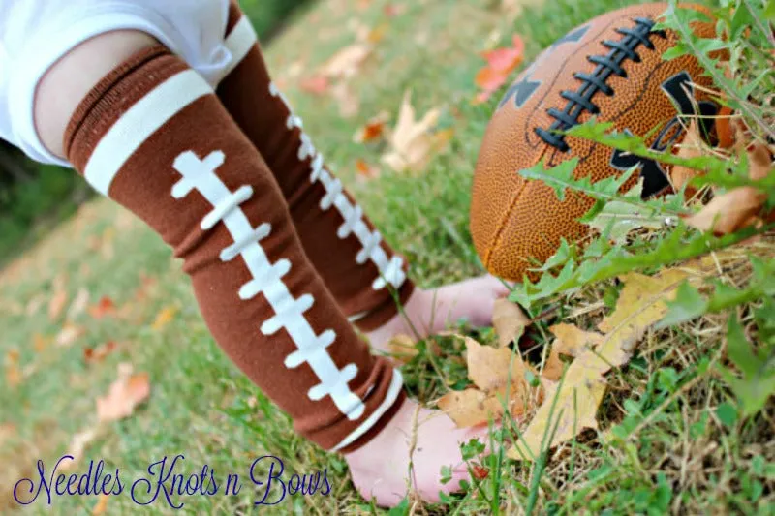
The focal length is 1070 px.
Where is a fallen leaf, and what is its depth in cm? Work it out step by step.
Pixel: (599, 362)
Edges: (525, 459), (668, 269)
Span in the image = sqrt((668 - 525)**2 + (459 - 269)**2) = 238 px
Real span ~ 11.2 cm
Depth = focal length * real span / span in the image = 1070 * 11.2 / 238 = 50.4 cm
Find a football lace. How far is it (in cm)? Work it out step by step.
Pixel: (598, 79)
Edges: (545, 141), (651, 19)
Span in the image = sqrt((651 - 545)**2 + (141 - 19)**2) = 162 px
Real span ~ 8.7 cm
Depth = focal length * real span / span in the image = 1070 * 8.7 / 162 = 57.5 cm
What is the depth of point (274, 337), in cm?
55.6
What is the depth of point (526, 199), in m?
0.578
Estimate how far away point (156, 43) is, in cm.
55.2
